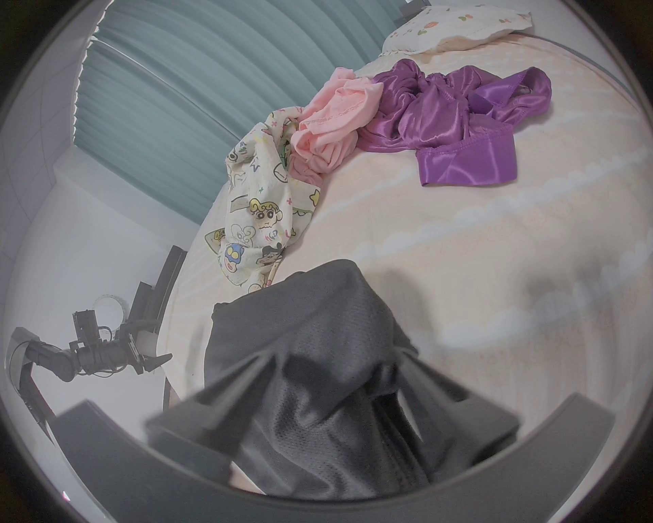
Input: If you measured straight from the spot at pixel <448, 346> to the spot at pixel <328, 219> with a ruler, what would you get? I need it in centimeters.
Output: 17.1
Input: Estimate the real-world distance between the spot at pixel <470, 221> and the spot at pixel <246, 182>. I need it in centimeters.
Output: 23.7
Input: Can you tell me which is farther away, the spot at pixel <198, 186> or the spot at pixel <445, 347>?
Output: spot at pixel <198, 186>
Input: Distance from camera: which is greater, the spot at pixel <470, 221> or the spot at pixel <218, 188>?
Output: spot at pixel <218, 188>
Input: How much depth separates the spot at pixel <448, 346> from the spot at pixel <328, 219>? I need it in centimeters.
Output: 12.0
Input: How far is the spot at pixel <246, 182> from where the picture was taken? I need it in centimeters.
Output: 20.0
Input: How far is the spot at pixel <198, 186> to the spot at pixel <445, 347>? I need it in centimeters.
Output: 246.9
